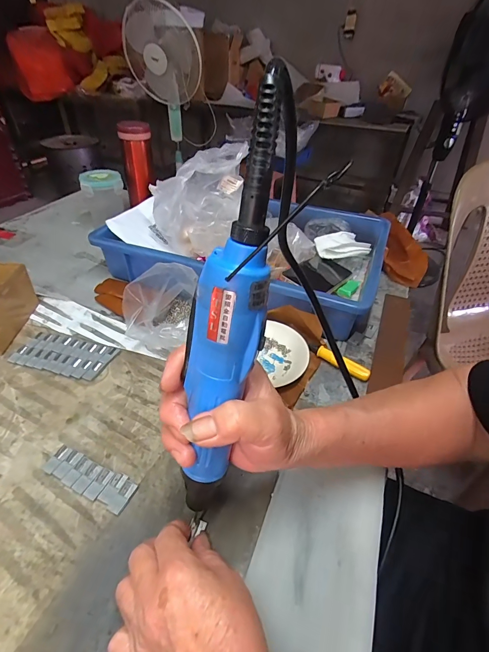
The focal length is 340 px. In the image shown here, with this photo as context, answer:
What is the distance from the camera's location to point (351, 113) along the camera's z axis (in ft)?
5.72

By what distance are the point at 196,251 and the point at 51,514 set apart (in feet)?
1.40

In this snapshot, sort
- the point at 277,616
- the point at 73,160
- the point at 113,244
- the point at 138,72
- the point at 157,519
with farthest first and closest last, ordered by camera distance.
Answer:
the point at 73,160
the point at 138,72
the point at 113,244
the point at 157,519
the point at 277,616

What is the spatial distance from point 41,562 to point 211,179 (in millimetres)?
540

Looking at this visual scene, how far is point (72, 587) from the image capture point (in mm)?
263

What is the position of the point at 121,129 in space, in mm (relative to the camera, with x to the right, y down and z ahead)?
(-235, -374, 646)

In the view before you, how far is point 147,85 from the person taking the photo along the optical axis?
1929 millimetres

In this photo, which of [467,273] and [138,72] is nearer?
[467,273]

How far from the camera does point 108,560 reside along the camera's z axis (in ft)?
0.90

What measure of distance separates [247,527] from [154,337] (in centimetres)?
22.1

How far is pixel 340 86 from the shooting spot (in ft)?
5.89

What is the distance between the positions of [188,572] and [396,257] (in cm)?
60.0

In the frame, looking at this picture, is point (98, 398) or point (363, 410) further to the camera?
point (98, 398)

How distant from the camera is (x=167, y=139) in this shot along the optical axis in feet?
7.51

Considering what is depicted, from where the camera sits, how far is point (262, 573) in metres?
0.27

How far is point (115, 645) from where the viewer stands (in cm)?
22.5

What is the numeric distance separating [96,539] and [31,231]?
654mm

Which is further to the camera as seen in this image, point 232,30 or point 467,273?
point 232,30

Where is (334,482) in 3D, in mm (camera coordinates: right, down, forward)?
(82, 144, 311)

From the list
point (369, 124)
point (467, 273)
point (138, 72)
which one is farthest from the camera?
point (138, 72)

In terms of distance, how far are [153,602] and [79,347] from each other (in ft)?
1.07

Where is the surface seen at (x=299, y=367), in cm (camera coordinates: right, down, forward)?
(7.0, 5.3, 42.7)

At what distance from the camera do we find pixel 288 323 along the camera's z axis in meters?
0.47
